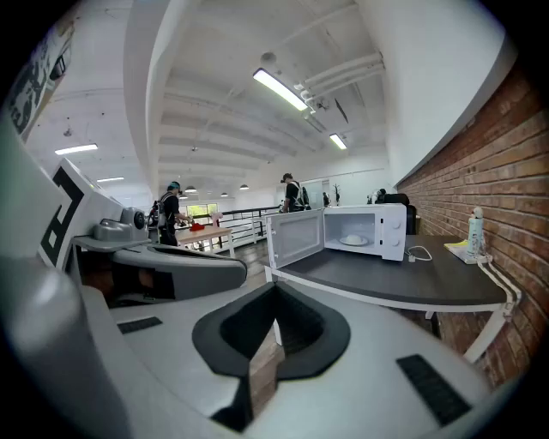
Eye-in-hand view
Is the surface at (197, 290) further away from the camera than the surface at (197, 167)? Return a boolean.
false

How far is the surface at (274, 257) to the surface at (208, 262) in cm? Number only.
51

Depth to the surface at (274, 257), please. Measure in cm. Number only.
56

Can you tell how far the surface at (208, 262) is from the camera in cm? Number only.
8

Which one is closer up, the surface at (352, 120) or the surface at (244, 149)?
surface at (352, 120)

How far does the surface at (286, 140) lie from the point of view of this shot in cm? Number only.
428

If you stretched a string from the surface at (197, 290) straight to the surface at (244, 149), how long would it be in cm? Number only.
536

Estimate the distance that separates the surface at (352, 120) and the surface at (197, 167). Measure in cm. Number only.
560

